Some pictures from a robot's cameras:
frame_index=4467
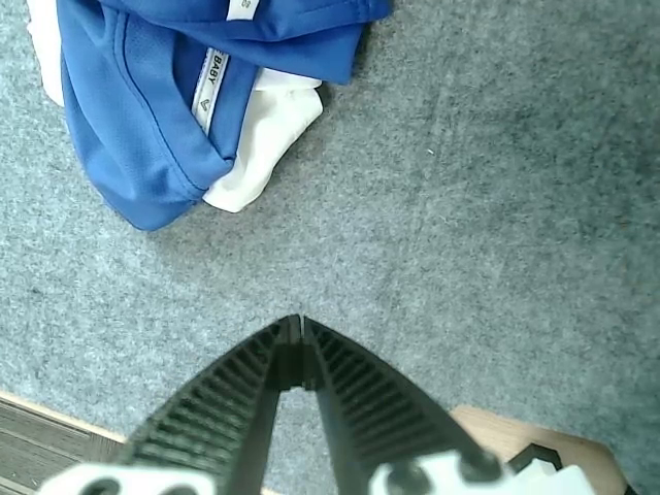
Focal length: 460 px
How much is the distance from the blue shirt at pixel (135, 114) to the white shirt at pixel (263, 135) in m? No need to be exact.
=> 0.06 m
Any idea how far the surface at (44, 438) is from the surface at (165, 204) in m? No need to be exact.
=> 1.19 m
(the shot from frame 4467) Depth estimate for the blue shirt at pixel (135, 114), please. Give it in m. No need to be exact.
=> 0.22 m
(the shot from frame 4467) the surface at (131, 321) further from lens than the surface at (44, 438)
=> No
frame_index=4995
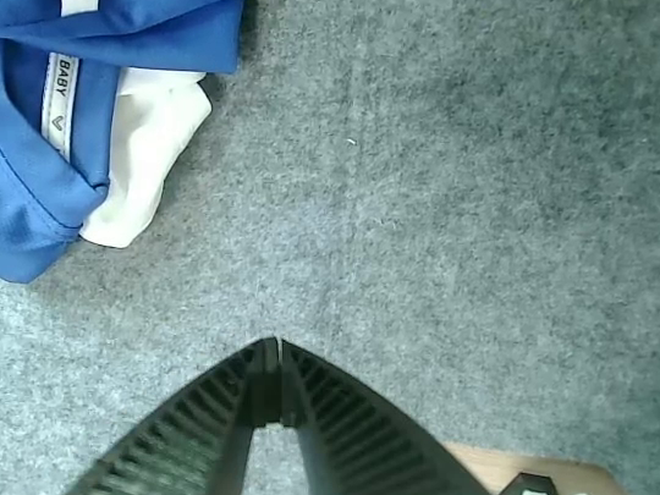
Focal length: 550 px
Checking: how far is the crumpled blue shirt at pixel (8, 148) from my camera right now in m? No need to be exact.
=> 0.20 m
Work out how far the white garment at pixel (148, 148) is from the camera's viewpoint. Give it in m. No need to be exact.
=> 0.22 m
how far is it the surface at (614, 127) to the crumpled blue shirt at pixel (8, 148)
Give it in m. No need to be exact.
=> 0.23 m
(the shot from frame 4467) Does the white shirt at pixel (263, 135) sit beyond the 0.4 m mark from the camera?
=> No
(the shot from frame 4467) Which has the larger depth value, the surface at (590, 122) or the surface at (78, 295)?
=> The surface at (78, 295)
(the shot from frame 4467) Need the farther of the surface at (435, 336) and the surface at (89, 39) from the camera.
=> The surface at (435, 336)
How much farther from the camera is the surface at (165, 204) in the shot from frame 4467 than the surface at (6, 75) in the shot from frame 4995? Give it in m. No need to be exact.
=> 0.04 m
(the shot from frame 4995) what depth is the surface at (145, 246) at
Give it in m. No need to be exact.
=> 0.25 m
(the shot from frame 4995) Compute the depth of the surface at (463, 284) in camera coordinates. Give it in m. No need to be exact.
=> 0.24 m
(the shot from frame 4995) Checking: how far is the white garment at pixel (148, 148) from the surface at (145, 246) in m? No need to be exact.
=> 0.05 m
